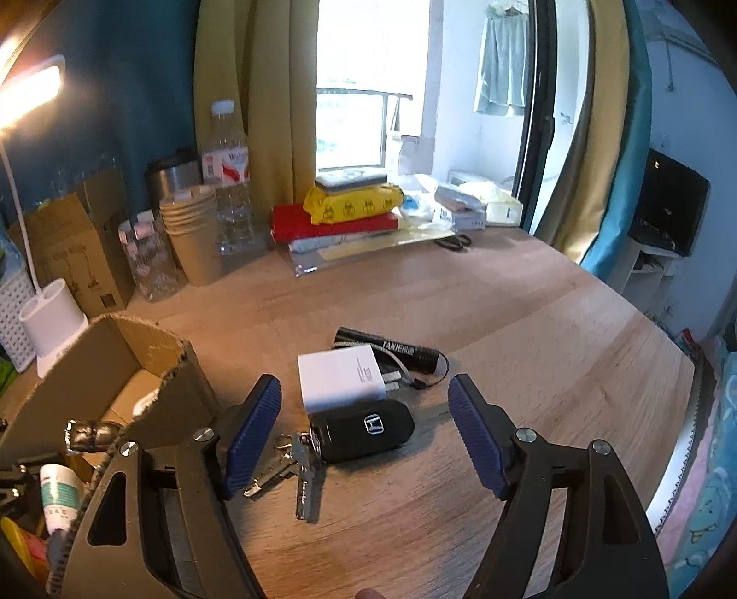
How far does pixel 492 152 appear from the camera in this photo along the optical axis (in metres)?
2.014

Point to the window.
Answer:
(355, 91)

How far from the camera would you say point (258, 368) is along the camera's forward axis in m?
0.225

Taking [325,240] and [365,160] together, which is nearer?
[325,240]

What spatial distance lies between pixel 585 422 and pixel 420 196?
1.377 ft

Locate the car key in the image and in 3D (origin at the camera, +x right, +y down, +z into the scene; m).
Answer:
(364, 428), at (0.000, 0.079, 0.165)

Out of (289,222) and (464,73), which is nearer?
(289,222)

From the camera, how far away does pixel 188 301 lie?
0.296 m

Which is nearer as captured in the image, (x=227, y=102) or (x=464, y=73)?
(x=227, y=102)

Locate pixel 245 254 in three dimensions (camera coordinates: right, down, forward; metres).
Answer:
(-0.173, -0.068, 0.386)

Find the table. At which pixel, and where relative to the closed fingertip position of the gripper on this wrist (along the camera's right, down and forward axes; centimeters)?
(529, 323), offset (17.7, -1.3, 14.1)

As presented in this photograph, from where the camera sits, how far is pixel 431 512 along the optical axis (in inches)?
5.29

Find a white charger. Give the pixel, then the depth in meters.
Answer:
(341, 377), 0.188 meters

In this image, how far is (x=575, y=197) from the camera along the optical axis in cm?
72.9

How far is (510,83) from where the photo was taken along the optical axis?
43.66 inches

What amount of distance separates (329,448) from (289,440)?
0.038 m

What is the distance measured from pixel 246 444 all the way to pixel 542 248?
50.8 cm

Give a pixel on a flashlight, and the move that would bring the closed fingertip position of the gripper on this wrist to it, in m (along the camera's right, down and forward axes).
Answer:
[392,348], offset (0.021, 0.000, 0.091)

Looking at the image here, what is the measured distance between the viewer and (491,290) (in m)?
0.319

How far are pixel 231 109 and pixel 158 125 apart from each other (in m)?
0.113

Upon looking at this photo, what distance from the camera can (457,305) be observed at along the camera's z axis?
29.5 cm

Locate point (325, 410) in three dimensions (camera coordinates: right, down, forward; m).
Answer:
(-0.025, 0.071, 0.174)
